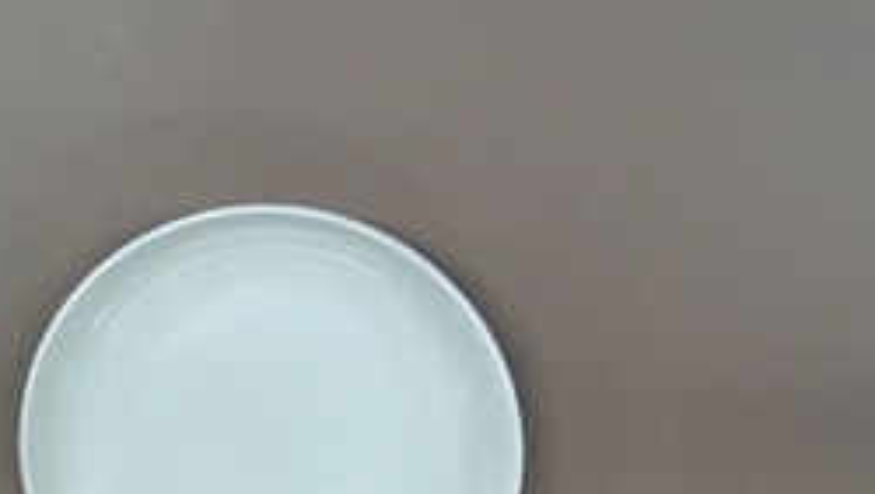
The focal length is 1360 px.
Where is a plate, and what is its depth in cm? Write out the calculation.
Location: (274, 446)
Edge pixels: (22, 448), (523, 448)
Span in the image = 523 − 22 = 501 px
Actual span ≈ 20.0 cm
Distance from the camera = focal length × actual span / span in the image = 1360 × 20.0 / 501 = 54.3 cm
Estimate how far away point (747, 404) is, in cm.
55.2
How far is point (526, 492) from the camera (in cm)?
56.4
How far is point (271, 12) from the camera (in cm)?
51.6
